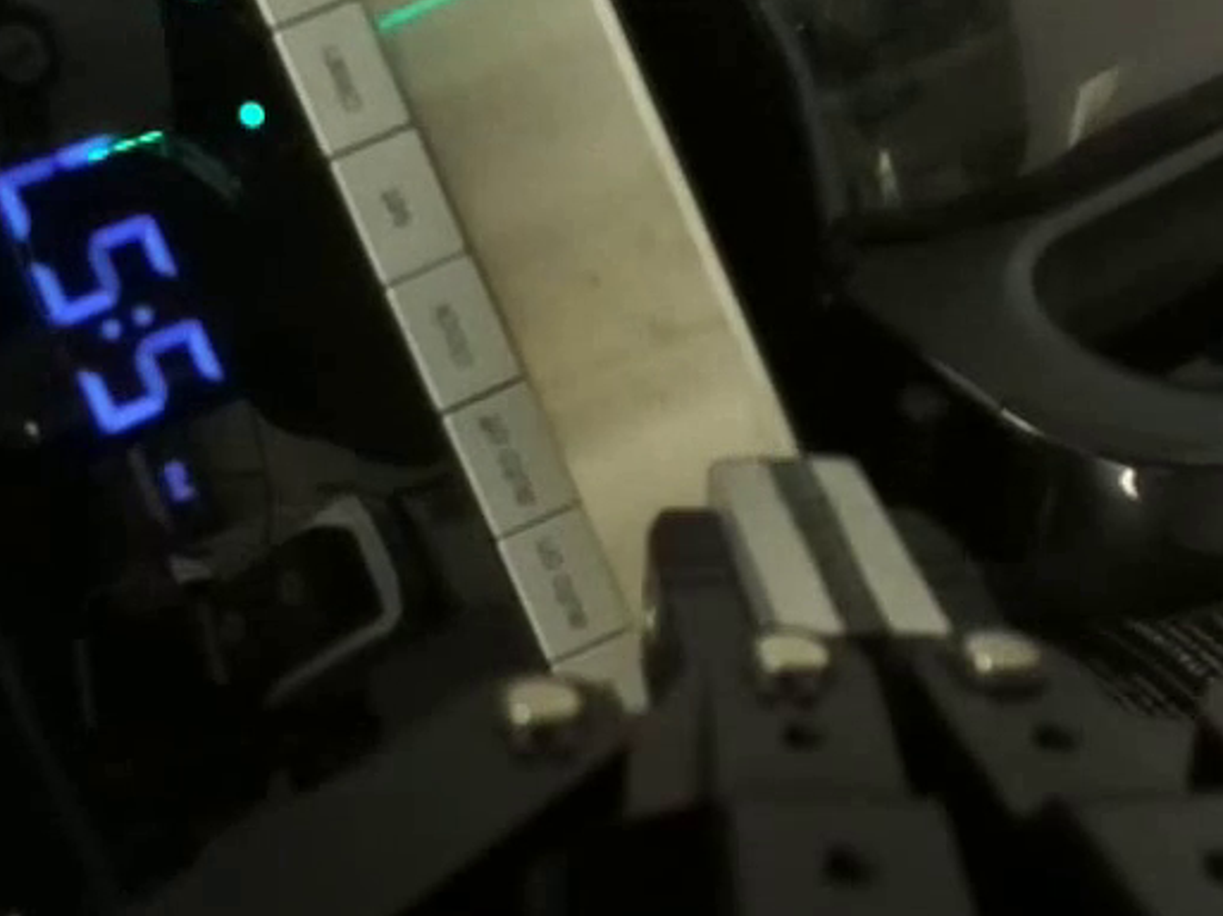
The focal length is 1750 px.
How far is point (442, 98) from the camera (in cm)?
21.0
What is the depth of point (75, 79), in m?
0.194
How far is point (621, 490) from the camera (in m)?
0.214
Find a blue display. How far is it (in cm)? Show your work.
Pixel: (125, 251)
Opposite edges: (39, 309), (177, 261)
Apparent span = √((177 - 39)² + (309 - 261)²) = 146 px
True span ≈ 1.6 cm
Depth = focal length · true span / apparent span = 1750 · 1.6 / 146 = 19.2 cm
